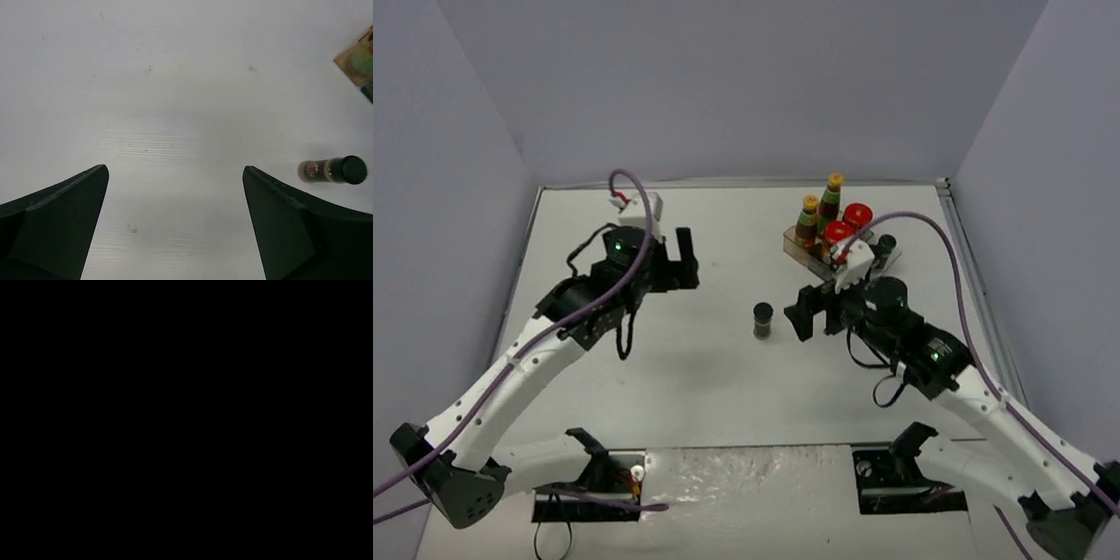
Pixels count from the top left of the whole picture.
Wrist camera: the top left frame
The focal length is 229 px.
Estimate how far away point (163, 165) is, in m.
0.387
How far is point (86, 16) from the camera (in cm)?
41.3
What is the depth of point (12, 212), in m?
0.071
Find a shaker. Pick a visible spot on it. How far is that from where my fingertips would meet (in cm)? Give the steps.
Where the fingertips would meet: at (175, 169), depth ≈ 14.9 cm
Shaker: at (332, 169), depth ≈ 33.2 cm
Forward = object depth − fingertip depth = 33.2 − 14.9 = 18.3 cm
Right of the fingertips ≈ 22.4 cm
Down from the fingertips ≈ 2.1 cm
Total distance = √(forward² + right² + down²) = √(18.3² + 22.4² + 2.1²) = 29.0 cm
